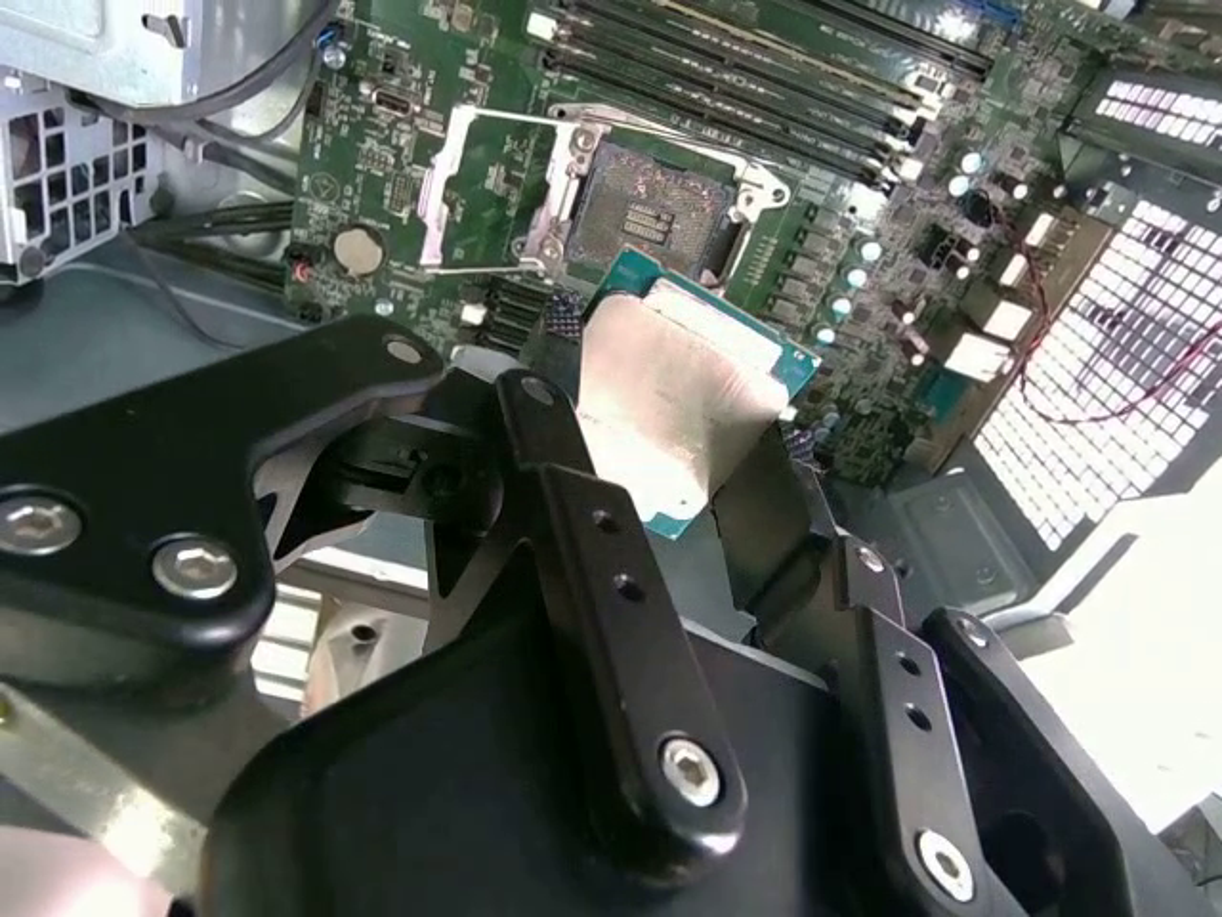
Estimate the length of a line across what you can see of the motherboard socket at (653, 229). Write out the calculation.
Physical size ≈ 5.8 cm
Edge pixels: (578, 201), (708, 251)
Apparent size = sqrt((708 - 578)^2 + (251 - 201)^2) = 139 px
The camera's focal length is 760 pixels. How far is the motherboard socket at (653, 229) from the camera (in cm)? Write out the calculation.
Distance = focal length * physical size / apparent size = 760 * 5.8 / 139 = 31.7 cm
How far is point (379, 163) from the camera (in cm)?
30.7
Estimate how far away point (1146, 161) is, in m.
0.266
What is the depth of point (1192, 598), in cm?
24.6
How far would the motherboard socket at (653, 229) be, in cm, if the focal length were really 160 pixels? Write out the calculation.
Distance = focal length * physical size / apparent size = 160 * 5.8 / 139 = 6.7 cm
